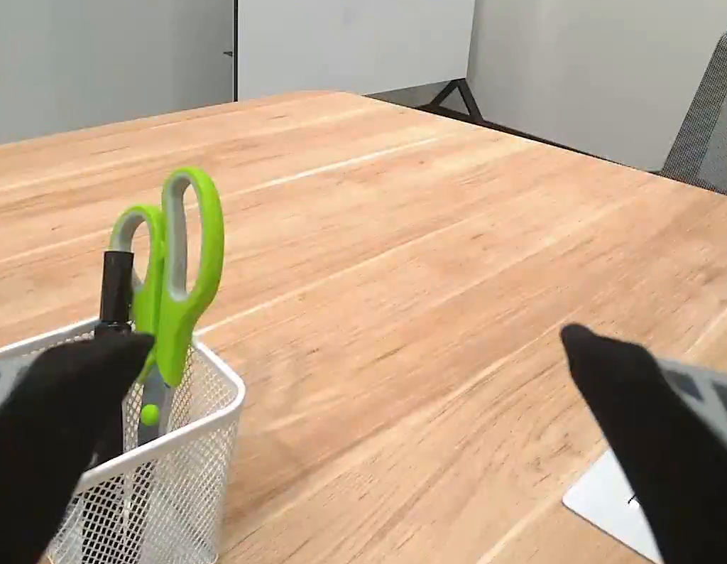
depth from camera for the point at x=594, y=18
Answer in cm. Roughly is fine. 261cm.
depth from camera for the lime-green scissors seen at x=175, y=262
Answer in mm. I'd estimate 330mm.
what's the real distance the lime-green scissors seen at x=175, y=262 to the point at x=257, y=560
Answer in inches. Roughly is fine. About 6in apart.
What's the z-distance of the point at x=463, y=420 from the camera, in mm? Roughly 463mm.
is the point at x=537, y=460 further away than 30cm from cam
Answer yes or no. Yes.
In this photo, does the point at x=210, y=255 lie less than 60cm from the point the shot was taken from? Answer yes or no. Yes.
